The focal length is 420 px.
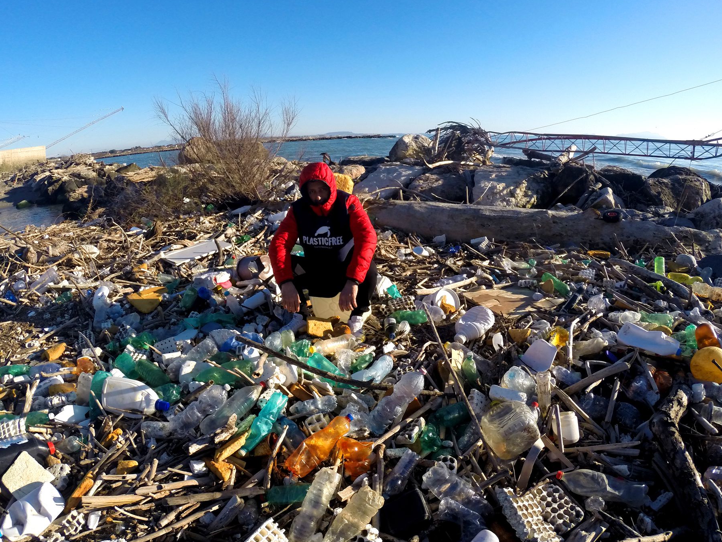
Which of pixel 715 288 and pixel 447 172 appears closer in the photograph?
pixel 715 288

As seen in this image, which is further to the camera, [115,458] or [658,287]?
[658,287]

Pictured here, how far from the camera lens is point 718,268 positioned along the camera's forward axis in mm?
4835

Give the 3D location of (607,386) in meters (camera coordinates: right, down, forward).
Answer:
(1.67, 0.78, 2.90)

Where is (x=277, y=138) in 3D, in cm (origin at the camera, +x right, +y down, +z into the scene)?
(-187, -298, 942)

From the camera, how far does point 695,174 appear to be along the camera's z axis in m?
10.3

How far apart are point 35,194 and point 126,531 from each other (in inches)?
858

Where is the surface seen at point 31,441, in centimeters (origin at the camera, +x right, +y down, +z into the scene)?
(-191, 99, 242)

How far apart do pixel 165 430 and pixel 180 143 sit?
330 inches

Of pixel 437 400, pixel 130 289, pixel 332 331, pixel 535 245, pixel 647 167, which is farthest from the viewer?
pixel 647 167

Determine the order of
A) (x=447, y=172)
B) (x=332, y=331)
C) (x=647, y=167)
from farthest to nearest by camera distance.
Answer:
1. (x=647, y=167)
2. (x=447, y=172)
3. (x=332, y=331)

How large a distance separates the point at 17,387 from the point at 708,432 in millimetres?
4664

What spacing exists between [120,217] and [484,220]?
6.84 m

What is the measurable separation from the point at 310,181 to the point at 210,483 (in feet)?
7.70

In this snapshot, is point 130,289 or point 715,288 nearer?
point 715,288

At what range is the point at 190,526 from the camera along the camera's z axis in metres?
2.07

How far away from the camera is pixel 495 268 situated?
208 inches

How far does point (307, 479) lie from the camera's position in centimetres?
226

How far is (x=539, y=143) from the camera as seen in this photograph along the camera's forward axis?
28.3m

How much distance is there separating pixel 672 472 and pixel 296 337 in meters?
2.66

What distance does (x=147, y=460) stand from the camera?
7.93 ft

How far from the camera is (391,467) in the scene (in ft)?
7.86

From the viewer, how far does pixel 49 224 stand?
10.4 m
